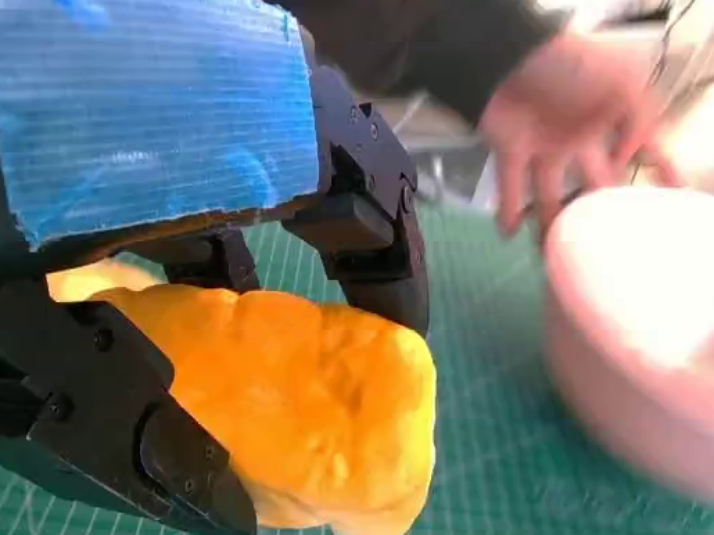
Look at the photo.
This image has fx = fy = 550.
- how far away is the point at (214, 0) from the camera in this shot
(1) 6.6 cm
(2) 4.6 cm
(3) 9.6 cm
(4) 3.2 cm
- 1
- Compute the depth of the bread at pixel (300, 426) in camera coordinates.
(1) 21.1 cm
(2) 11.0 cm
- 2
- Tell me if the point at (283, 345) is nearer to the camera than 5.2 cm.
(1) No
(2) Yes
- 1
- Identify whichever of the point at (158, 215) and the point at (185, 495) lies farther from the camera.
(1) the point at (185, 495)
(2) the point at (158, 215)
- 1
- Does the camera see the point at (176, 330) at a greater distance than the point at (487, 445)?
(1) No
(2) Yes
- 1
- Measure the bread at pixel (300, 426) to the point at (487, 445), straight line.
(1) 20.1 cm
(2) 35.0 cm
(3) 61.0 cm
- 1
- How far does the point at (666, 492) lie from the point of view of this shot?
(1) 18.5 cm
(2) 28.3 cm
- 2
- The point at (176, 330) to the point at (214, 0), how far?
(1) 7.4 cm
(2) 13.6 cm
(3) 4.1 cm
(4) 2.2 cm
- 1
